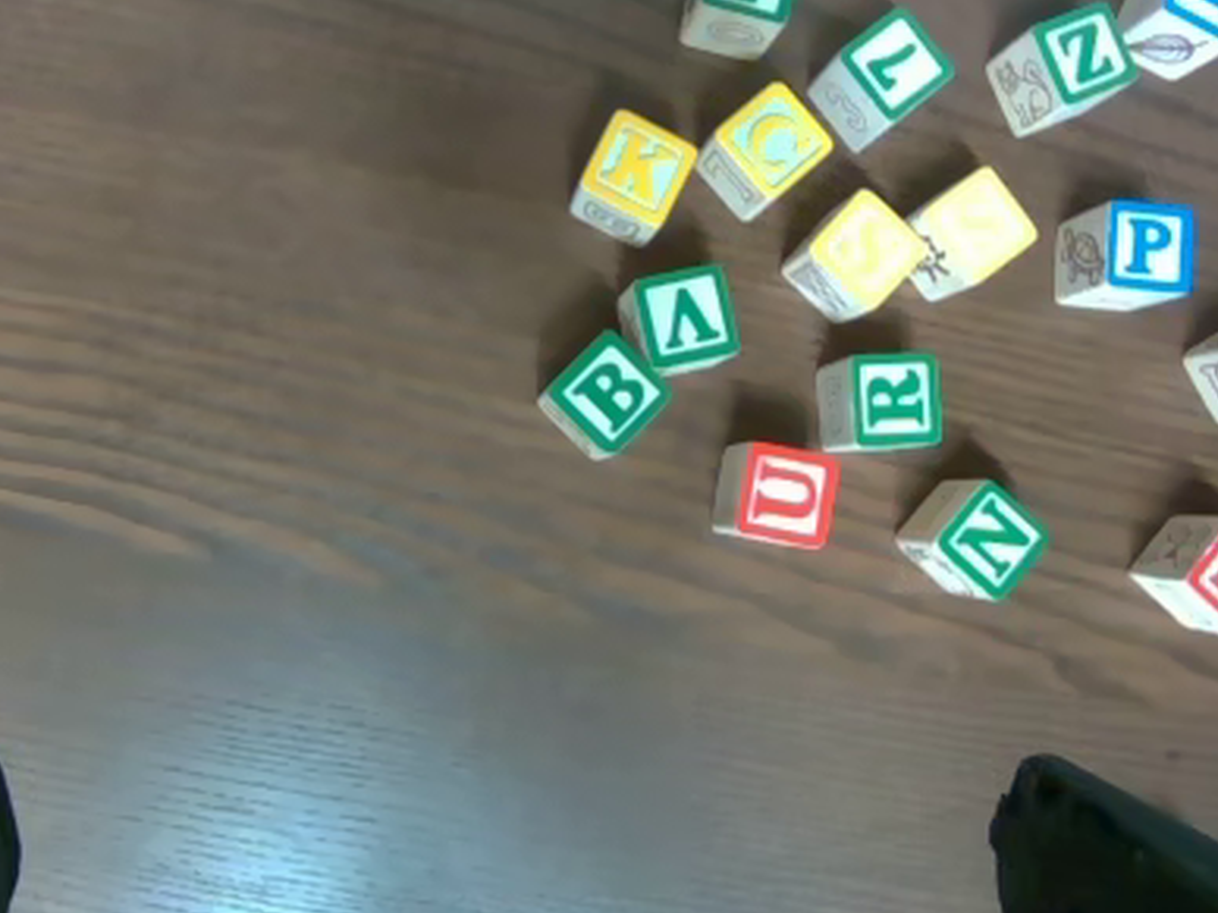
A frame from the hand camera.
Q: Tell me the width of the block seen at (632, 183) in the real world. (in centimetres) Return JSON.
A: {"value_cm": 3.0}
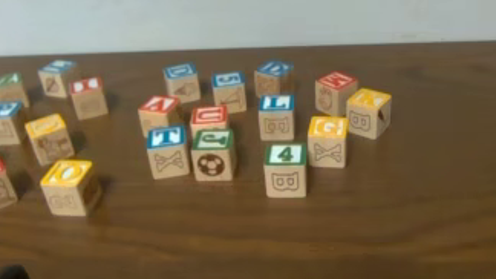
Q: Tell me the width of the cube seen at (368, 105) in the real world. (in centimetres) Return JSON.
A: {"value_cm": 3.6}
